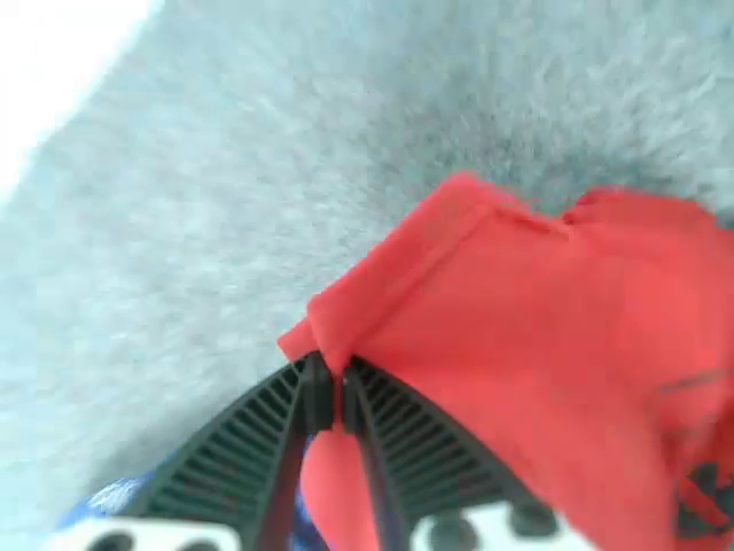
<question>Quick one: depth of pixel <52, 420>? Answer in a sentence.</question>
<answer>Seen from the camera, pixel <52, 420> lies at a depth of 14.3in.</answer>
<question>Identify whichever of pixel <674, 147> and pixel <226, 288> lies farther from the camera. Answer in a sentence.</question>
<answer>Of pixel <674, 147> and pixel <226, 288>, the one sitting further away is pixel <226, 288>.</answer>
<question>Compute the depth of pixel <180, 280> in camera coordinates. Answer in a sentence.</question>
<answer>Relative to the camera, pixel <180, 280> sits at a depth of 13.1in.</answer>
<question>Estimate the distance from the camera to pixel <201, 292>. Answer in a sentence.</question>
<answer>The distance from the camera to pixel <201, 292> is 12.9in.</answer>
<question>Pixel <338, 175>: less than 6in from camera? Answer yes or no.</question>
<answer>No.</answer>
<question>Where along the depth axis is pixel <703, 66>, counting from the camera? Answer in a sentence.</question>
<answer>From the look of it, pixel <703, 66> is 9.6in from the camera.</answer>
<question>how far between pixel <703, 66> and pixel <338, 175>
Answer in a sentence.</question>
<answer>Pixel <338, 175> lies at a distance from pixel <703, 66> of about 7.4in.</answer>
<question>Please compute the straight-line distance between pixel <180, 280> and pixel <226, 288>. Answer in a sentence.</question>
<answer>The vector from pixel <180, 280> to pixel <226, 288> has a length of 1.3in.</answer>
